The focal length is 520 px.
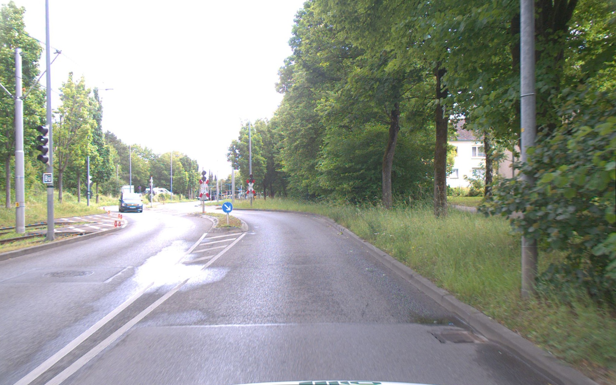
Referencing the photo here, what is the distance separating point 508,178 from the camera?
6262 mm

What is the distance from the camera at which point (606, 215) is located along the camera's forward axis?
19.1ft

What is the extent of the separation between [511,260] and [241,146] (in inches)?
1856

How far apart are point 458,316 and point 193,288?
399cm

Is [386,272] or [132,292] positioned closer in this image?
[132,292]

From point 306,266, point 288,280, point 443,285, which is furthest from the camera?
point 306,266

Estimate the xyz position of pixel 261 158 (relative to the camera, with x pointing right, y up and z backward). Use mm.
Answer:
(-5484, 3116, -55078)

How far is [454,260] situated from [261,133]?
2218 inches

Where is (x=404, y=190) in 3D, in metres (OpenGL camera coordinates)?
(4.48, -0.07, -25.49)

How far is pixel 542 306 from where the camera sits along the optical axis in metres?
5.71

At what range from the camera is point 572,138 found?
5738 millimetres

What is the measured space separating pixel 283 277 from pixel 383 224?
6.20 meters

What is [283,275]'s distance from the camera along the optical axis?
9.17 meters

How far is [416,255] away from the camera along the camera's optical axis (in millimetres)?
9409

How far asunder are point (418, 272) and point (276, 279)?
239cm

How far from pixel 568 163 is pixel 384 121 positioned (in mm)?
19793

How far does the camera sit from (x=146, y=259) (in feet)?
38.2

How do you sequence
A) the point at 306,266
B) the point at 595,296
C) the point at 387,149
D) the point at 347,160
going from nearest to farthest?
the point at 595,296 → the point at 306,266 → the point at 387,149 → the point at 347,160

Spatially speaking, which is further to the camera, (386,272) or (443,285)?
(386,272)

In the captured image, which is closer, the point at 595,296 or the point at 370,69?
the point at 595,296

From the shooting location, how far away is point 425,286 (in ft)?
25.9

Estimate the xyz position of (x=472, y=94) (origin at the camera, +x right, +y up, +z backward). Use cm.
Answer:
(288, 163, -933)

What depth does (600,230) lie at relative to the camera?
5.67 m
